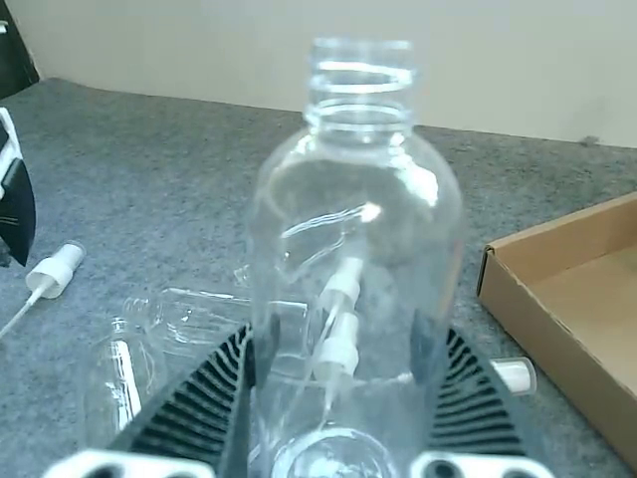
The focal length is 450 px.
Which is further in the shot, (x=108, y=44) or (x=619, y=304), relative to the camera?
(x=108, y=44)

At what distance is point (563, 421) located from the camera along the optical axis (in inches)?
8.33

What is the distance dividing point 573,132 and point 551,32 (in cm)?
9.2

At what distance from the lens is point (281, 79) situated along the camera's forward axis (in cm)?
50.7

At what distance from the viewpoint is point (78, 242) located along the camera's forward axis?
356mm

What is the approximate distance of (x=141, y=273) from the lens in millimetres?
320

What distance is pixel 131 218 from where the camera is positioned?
1.233 feet

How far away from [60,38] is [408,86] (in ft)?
1.636

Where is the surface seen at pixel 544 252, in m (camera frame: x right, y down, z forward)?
(0.126, 0.008, 0.265)

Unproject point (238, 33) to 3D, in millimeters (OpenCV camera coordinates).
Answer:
(-102, -227, 496)

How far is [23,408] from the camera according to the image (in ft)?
0.787

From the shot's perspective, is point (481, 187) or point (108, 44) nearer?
point (481, 187)

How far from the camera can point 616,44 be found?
360 millimetres

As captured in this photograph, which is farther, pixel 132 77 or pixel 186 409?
pixel 132 77

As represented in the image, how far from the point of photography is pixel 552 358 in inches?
8.66

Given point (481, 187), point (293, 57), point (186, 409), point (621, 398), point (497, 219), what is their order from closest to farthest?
point (186, 409), point (621, 398), point (497, 219), point (481, 187), point (293, 57)

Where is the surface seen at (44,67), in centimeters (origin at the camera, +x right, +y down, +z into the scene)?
(-42.7, -25.7, 66.8)

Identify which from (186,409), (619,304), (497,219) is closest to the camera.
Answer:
(186,409)

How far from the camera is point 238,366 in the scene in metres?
0.109

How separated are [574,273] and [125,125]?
0.493m

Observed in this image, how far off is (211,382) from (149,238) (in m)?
0.278

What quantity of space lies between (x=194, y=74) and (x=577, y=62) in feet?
1.374

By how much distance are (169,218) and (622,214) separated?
1.068 ft
